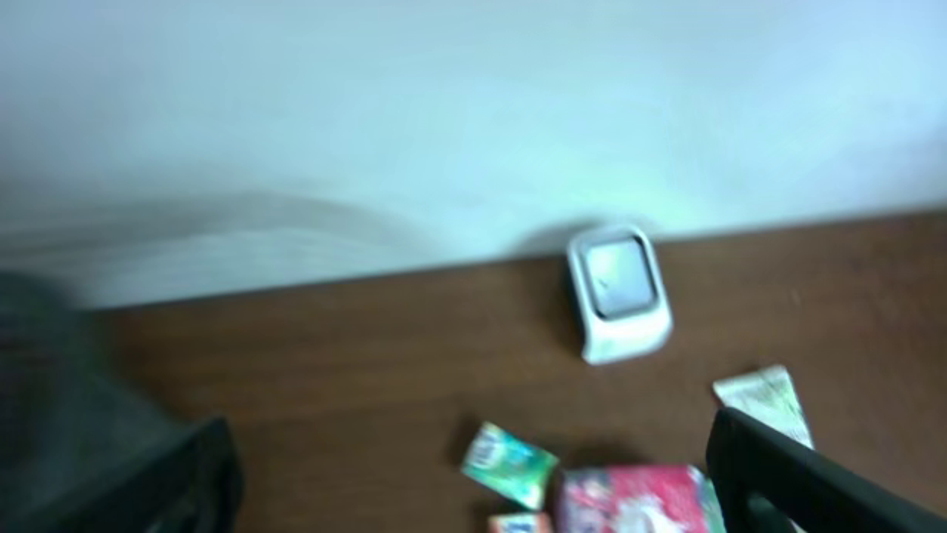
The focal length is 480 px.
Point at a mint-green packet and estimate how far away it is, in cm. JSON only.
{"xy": [511, 465], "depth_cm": 44.5}
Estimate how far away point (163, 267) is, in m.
0.49
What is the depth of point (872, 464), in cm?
48.5
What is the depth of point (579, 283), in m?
0.49
